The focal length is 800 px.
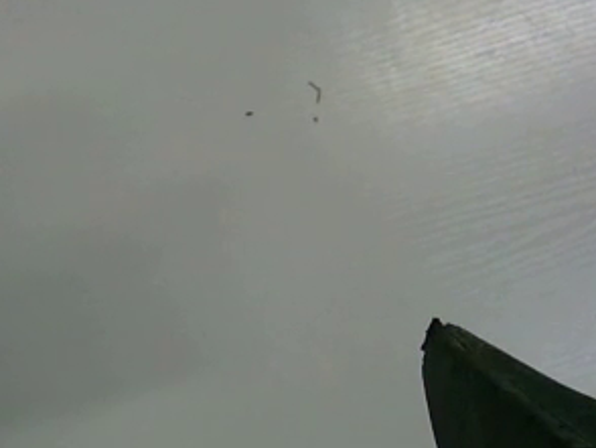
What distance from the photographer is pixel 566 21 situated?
377 millimetres

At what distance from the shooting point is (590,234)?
1.284 feet

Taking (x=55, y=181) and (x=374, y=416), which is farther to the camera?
(x=374, y=416)

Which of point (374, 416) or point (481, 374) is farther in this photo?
point (374, 416)

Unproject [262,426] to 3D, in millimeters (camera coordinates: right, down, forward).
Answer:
(-18, 102, 396)

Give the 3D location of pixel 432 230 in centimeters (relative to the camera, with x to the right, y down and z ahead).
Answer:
(6.4, 0.3, 38.7)

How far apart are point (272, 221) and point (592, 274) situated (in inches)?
6.15

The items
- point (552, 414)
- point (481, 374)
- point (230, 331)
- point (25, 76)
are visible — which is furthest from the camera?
point (230, 331)

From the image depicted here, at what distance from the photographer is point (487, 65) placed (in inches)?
14.86

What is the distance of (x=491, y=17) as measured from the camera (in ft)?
1.229

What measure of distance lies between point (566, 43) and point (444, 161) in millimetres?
76

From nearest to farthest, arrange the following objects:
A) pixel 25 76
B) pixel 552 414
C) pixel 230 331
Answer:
pixel 552 414, pixel 25 76, pixel 230 331

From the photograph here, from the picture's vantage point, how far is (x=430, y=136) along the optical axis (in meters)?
0.381

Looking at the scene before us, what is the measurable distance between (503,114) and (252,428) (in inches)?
7.66

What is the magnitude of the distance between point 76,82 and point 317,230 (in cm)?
13.4

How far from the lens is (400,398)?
39.8 cm

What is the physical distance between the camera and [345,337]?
0.392 metres

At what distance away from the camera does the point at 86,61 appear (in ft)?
1.200

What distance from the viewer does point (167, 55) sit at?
0.367 m

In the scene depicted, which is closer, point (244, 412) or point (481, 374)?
point (481, 374)

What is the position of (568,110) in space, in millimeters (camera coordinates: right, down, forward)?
(125, -53, 382)

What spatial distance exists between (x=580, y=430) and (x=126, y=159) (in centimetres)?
30.6

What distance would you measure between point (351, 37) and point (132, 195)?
126 mm
